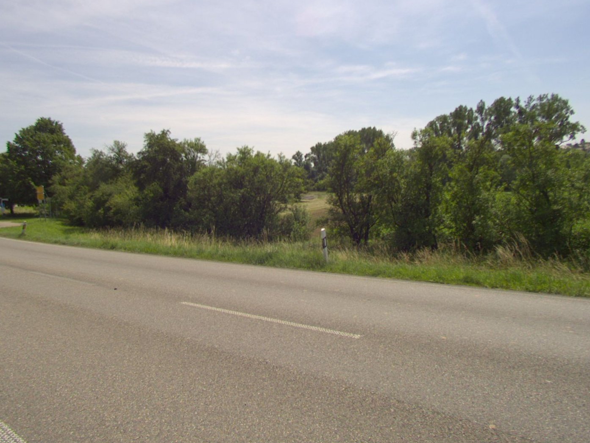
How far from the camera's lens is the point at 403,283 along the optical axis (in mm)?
8489

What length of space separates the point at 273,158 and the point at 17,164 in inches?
2059

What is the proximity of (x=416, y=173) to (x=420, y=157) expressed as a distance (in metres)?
1.56

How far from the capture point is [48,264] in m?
12.0

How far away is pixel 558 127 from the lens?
14231mm

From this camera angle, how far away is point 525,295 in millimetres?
7389

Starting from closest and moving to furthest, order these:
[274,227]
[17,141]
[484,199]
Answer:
[484,199], [274,227], [17,141]

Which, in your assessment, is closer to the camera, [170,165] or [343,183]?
[343,183]

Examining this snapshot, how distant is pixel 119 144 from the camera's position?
1518 inches

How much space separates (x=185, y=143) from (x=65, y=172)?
32.5 metres

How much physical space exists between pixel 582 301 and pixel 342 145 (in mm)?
13058

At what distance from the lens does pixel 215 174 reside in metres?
24.8

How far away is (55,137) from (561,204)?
213 ft

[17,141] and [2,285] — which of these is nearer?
[2,285]

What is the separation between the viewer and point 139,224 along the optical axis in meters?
32.8

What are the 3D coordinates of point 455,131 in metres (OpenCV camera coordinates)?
(6.13, -3.37, 16.95)

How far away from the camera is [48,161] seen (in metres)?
57.7

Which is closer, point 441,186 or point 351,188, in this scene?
point 441,186

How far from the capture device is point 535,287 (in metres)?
8.05

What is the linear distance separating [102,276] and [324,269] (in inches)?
209

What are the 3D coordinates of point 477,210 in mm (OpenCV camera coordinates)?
(6722, -416, 16505)

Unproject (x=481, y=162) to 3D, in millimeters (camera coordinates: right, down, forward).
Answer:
(6940, -2168, 16641)

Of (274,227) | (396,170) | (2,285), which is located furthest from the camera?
(274,227)
